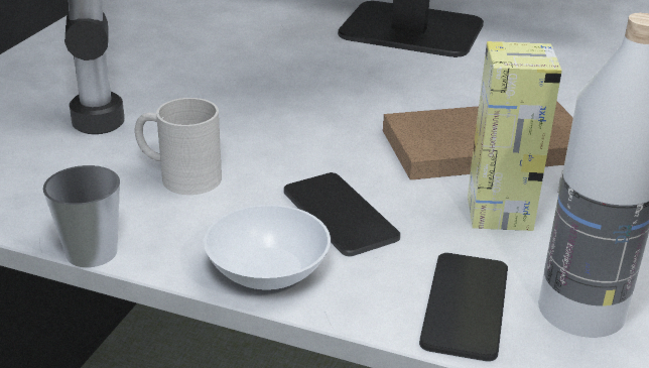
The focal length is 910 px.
<question>which is deeper the point at (453, 74) or the bowl at (267, 245)</question>
<answer>The point at (453, 74).</answer>
<question>As seen in the photo, which lies farther from the camera: the mug at (185, 144) or the bottle at (610, 186)?</question>
<answer>The mug.</answer>
<question>How much distance separates the camera from the phone at (465, 308) in centimeters? A rough figure will do.</question>
<answer>90 centimeters.</answer>
<question>Length of the straight line joining the point at (618, 113) and the point at (492, 210) in centimeters? A rough figure will do.</question>
<answer>28 centimeters.</answer>
<question>Find the depth of the point at (202, 109). Give it in centimeters. A rough figure will do.</question>
<answer>110 centimeters.</answer>
<question>How far does the camera sit from the point at (492, 210) in centimeters? A rough figure will do.</question>
<answer>102 centimeters.</answer>
